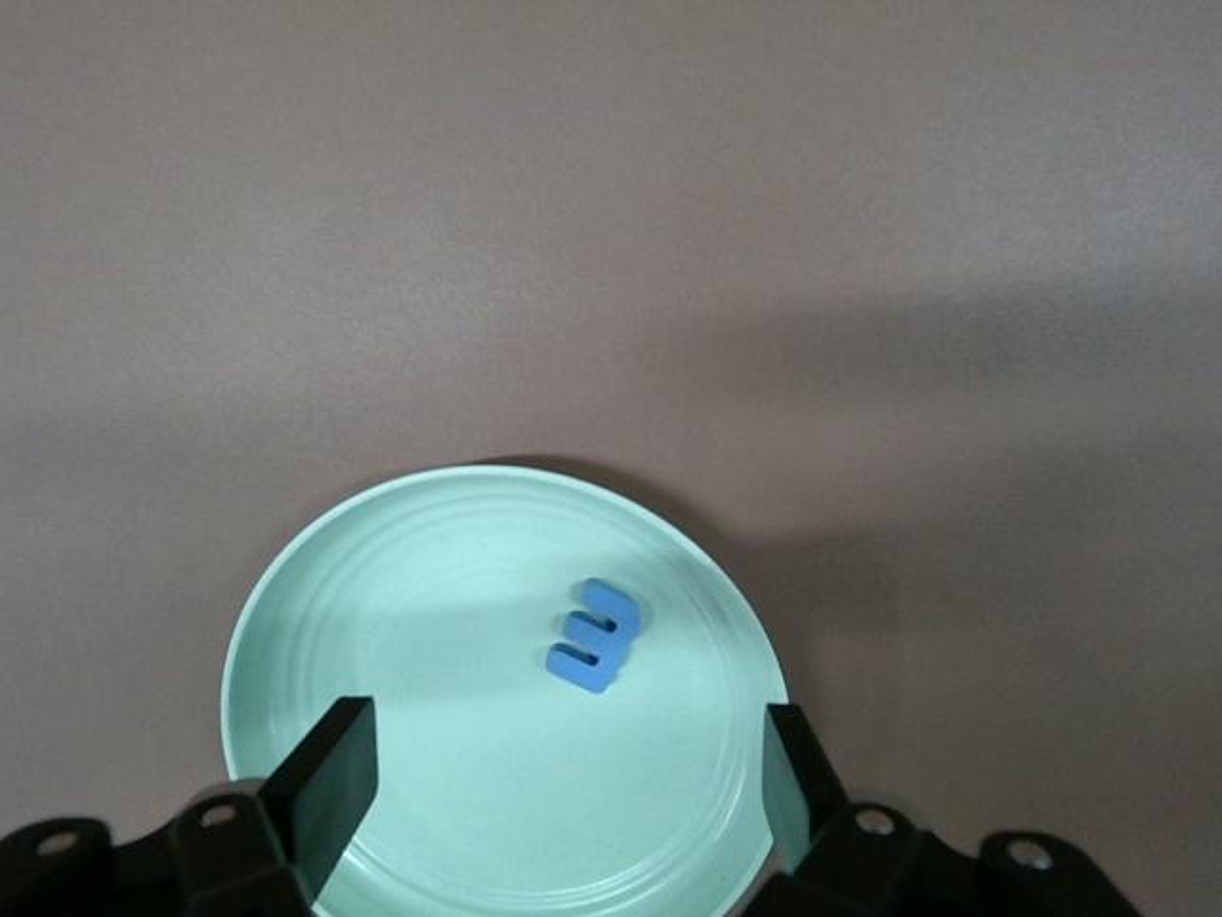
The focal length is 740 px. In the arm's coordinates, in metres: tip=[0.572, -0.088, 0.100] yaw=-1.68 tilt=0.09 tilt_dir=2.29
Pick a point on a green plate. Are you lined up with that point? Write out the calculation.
Green plate: pixel (537, 793)
Going straight down, the gripper lands at: (604, 601)
Offset right in the image: about -0.028 m
Offset up in the image: about -0.080 m
Image right, in the arm's axes = (cos(yaw), sin(yaw)) = (cos(-1.68), sin(-1.68)) = (-0.109, -0.994)
Image up, in the arm's axes = (-sin(yaw), cos(yaw)) = (0.994, -0.109)
Move = offset right * image right + offset up * image up = -0.028 * (-0.109, -0.994) + (-0.080) * (0.994, -0.109) = (-0.076, 0.037) m
Goal = tip + move = (0.572, -0.088) + (-0.076, 0.037) = (0.496, -0.051) m
Distance to move = sqrt((-0.076)^2 + 0.037^2) = 0.085 m
Lined up (within 0.02 m)? 0.085 >= 0.02, so no
